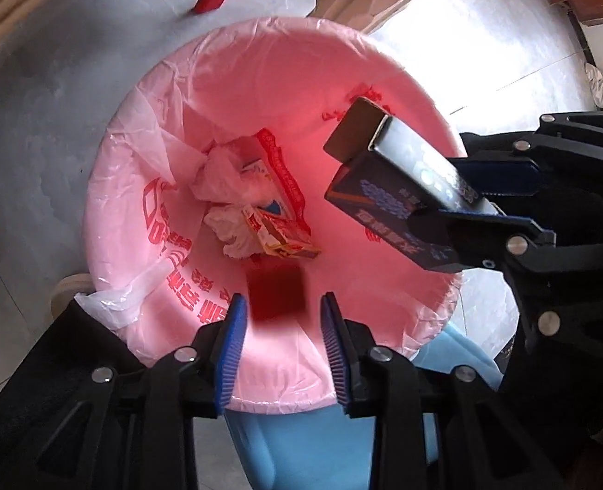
[request] How far is the spot at pixel x=387, y=334 to the pink-lined bin at x=138, y=194 in millimetres? Digits only.
[reply] 210
[request] How far is the small red cardboard box at x=277, y=293 from the spot at pixel x=426, y=48 in millimetres? Digits only.
[reply] 561
[request] Which has more distance from the camera: the pink-lined bin at x=138, y=194 or the small red cardboard box at x=277, y=293?
[reply] small red cardboard box
[request] Please report the distance between the lens and the spot at pixel x=387, y=334. In millimetres, please. Digits only.
[reply] 214
[request] In three-dimensional space, how far apart are the spot at pixel x=512, y=253 and the spot at pixel x=333, y=423 in millimetres? Digits only.
[reply] 264
